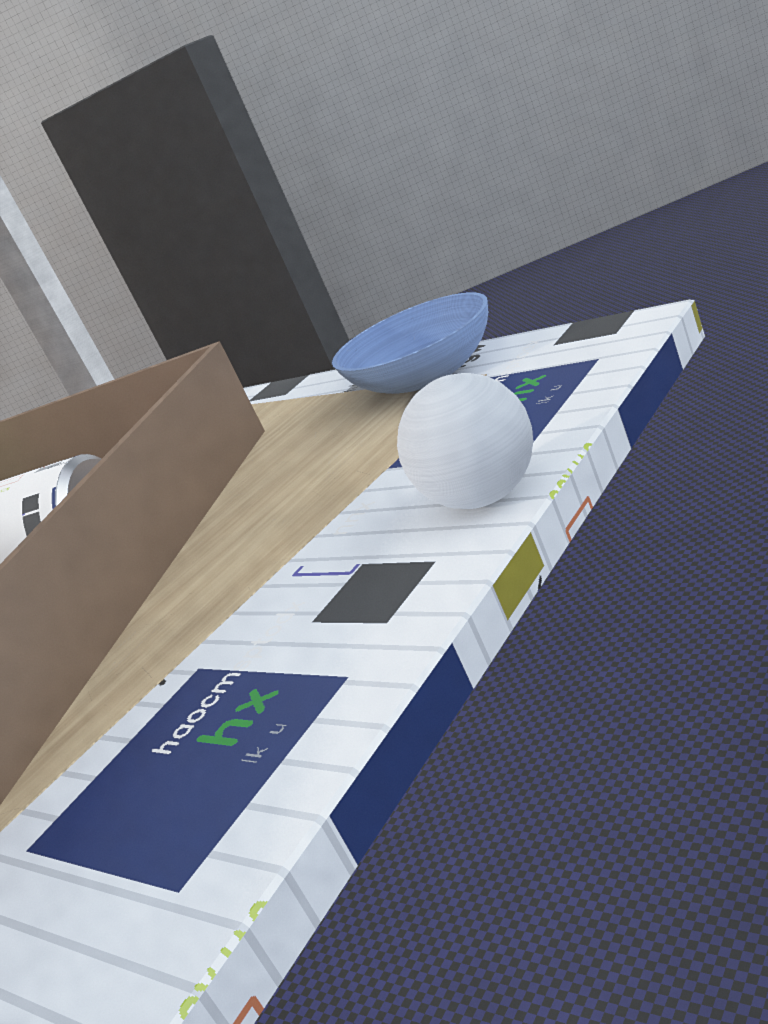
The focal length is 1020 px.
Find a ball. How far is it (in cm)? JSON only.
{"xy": [465, 441], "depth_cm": 46.8}
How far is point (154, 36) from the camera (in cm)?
302.9
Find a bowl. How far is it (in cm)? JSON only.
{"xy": [411, 338], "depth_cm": 75.7}
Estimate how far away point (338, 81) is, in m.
3.10
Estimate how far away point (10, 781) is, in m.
0.45
